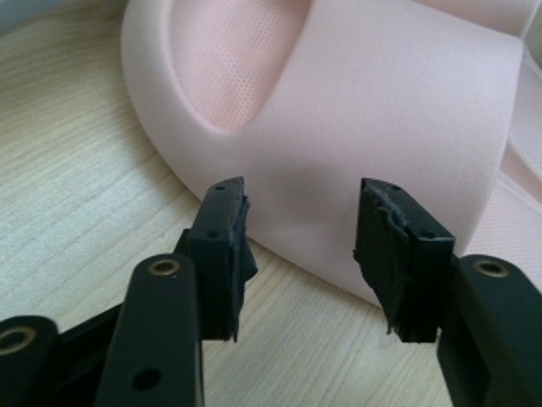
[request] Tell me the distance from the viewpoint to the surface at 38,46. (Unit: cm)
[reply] Looks like 14.0 centimetres.
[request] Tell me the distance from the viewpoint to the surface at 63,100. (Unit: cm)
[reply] Looks like 13.8 centimetres.
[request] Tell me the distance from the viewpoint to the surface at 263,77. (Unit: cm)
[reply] Looks like 14.2 centimetres.
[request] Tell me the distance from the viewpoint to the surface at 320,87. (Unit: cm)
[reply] Looks like 12.0 centimetres.
